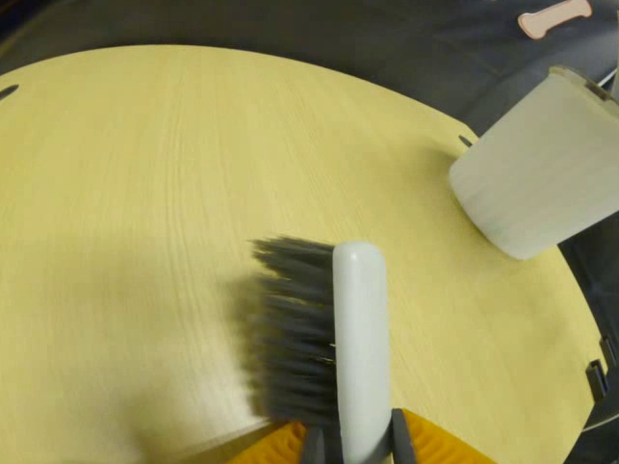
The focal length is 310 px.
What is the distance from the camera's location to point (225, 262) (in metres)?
0.181

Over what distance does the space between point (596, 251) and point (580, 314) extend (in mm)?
529

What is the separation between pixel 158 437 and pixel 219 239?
0.135 meters

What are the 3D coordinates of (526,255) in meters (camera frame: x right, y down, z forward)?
(0.327, 0.028, 0.384)

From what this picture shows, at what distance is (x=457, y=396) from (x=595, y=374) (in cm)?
40.5

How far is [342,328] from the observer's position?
0.389 ft

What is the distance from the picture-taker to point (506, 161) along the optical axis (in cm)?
33.8

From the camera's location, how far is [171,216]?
18.6 centimetres

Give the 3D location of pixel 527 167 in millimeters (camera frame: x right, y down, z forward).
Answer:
(268, -108, 314)

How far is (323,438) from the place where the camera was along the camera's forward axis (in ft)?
0.350

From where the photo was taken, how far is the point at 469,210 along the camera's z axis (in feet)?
1.284

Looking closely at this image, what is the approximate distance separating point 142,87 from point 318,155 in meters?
0.218

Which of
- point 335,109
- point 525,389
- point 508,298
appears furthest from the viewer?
point 335,109

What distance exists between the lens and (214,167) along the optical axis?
23.1cm

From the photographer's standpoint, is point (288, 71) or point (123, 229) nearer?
point (123, 229)

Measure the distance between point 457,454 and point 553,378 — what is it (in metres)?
0.344

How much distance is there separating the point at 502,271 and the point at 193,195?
1.238 ft

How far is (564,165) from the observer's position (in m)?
0.275

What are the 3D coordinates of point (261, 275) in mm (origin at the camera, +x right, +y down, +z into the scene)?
(-30, 30, 185)

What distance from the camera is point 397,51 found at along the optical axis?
1.970 ft

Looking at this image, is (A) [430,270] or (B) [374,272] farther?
(A) [430,270]

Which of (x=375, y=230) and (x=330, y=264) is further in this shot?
(x=375, y=230)

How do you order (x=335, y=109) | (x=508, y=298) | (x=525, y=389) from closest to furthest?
(x=525, y=389), (x=508, y=298), (x=335, y=109)
